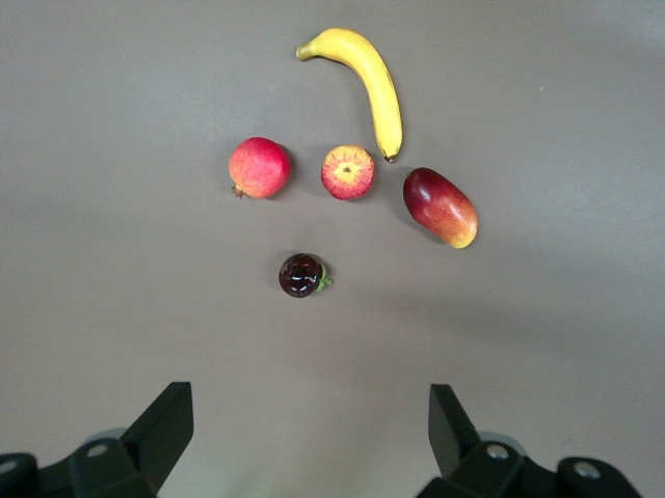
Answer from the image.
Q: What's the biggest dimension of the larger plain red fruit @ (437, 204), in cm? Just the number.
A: 11.6
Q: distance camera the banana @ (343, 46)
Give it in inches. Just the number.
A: 19.8
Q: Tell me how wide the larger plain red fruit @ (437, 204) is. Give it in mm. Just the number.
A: 64
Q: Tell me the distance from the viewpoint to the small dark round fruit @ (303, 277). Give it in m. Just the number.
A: 0.549
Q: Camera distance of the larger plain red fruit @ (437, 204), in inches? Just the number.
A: 20.2
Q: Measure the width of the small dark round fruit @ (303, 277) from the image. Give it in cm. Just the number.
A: 6.3
